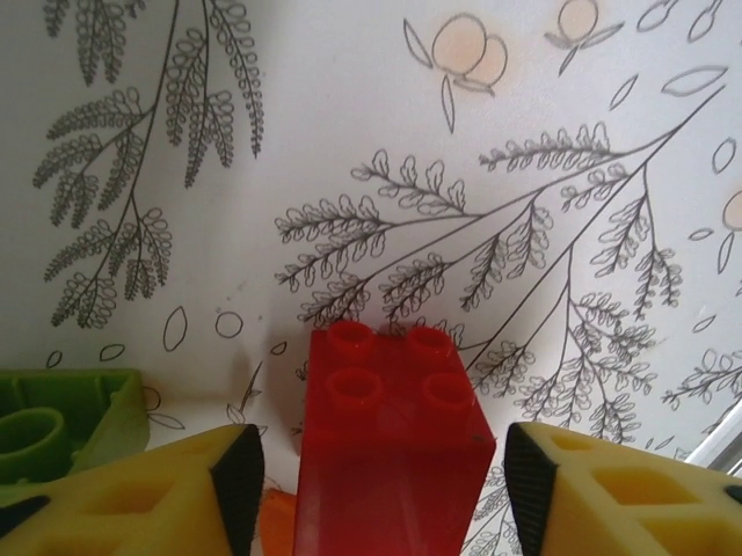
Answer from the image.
After the red brick near (388,452) and the light green brick near (52,424) trade places, the red brick near (388,452) ends up on which side of where it started in the image, right or left?
(A) right
(B) left

(B)

After rotating the image a quarter turn to the left, would the red brick near (388,452) sit below or above the light green brick near (52,424)?
(A) below
(B) above

(B)

